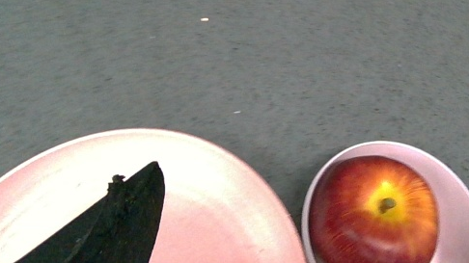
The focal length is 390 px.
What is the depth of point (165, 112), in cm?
31.6
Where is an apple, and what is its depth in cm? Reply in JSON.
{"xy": [373, 222], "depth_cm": 22.0}
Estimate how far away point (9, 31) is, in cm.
34.1
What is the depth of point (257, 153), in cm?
30.7
